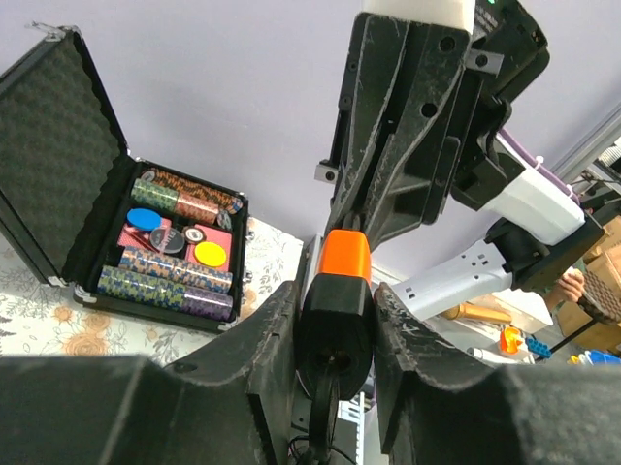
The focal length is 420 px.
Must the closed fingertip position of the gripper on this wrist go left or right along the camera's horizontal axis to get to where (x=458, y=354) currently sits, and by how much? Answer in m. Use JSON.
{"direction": "right", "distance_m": 0.021}

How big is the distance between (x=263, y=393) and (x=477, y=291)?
0.51m

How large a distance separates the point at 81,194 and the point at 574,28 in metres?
0.74

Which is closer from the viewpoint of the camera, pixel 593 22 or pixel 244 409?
pixel 244 409

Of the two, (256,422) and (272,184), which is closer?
(256,422)

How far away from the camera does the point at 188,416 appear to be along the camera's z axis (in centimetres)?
4.9

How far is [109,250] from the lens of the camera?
58.5 cm

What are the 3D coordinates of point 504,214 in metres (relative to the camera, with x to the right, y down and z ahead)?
(0.203, -0.019, 0.423)

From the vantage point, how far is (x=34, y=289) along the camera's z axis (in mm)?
536

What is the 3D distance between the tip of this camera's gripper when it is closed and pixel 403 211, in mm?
94

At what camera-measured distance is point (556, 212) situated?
17.06 inches

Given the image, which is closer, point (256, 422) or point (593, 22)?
point (256, 422)

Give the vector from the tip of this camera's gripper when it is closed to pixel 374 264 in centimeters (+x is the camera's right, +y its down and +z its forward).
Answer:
(13.2, 5.1, 76.1)

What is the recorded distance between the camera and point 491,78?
0.691 ft

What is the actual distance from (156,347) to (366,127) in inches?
18.44

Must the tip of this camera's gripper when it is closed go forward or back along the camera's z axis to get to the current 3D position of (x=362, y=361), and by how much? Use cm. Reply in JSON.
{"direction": "back", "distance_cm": 2.7}

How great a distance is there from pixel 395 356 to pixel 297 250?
2.423 ft

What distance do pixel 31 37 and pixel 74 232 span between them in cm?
38.9

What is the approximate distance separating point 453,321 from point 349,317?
0.85m

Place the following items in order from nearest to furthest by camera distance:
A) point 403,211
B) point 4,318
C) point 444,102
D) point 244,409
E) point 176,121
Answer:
point 244,409
point 444,102
point 403,211
point 4,318
point 176,121

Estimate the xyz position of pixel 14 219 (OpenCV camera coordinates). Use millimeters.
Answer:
(-296, -13, 436)

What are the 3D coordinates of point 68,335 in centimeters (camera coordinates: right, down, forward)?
(-28.8, 12.4, 51.5)

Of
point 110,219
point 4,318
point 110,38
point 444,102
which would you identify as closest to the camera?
point 444,102

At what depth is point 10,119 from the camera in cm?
44.5

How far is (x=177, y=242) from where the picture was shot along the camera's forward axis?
66.2 cm

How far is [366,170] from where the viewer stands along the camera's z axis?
0.19 metres

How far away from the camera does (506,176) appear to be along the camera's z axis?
1.121ft
